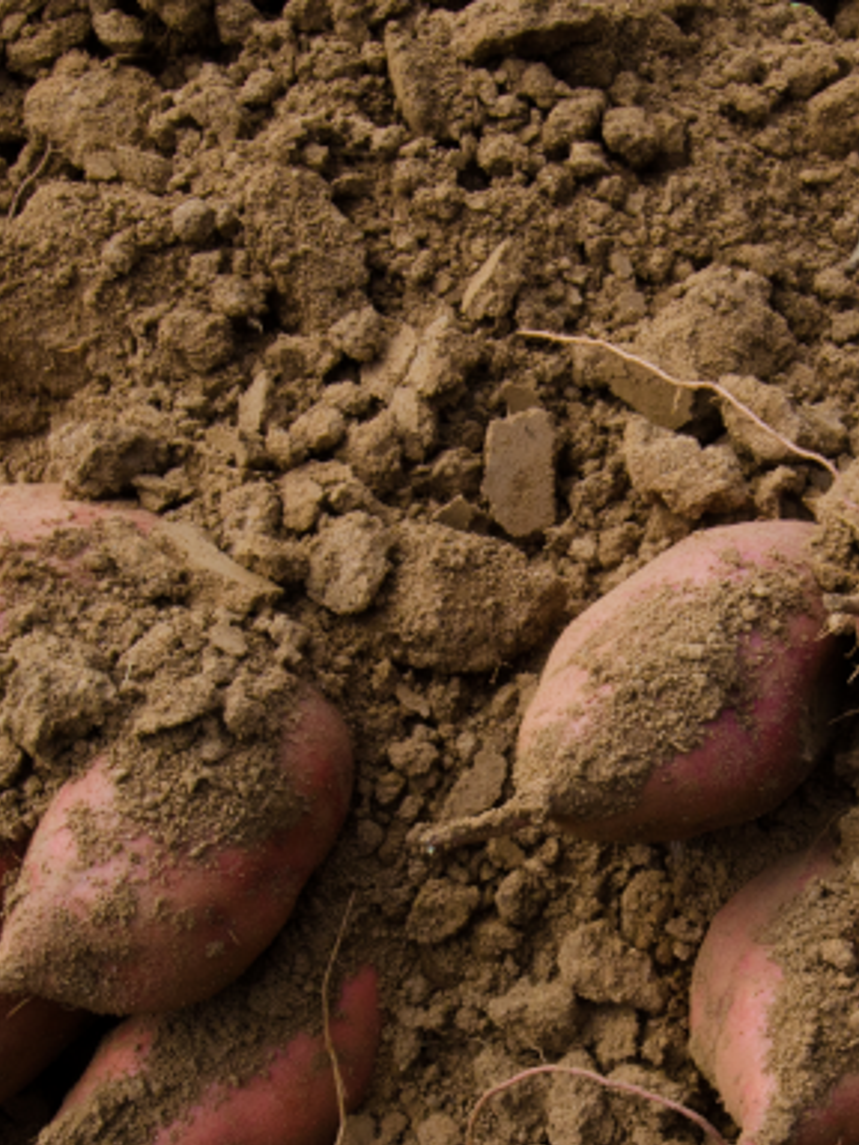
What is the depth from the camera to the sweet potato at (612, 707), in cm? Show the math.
Edges: (417, 834), (819, 753)
Physical size parallel to the image plane ≈ 10.1 cm
Apparent size = √((819 − 417)² + (834 − 753)²) = 410 px
Focal length ≈ 2930 px
Depth = focal length × physical size / apparent size = 2930 × 10.1 / 410 = 72.2 cm
